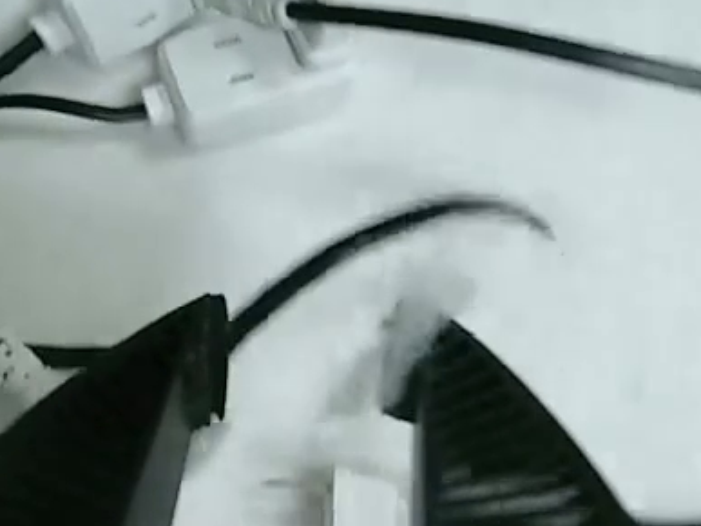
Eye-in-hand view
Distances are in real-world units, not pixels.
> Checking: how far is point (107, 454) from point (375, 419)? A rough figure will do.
Roughly 12 cm
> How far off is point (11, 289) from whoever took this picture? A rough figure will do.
Roughly 20 cm
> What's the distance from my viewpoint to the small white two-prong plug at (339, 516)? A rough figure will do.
Roughly 20 cm
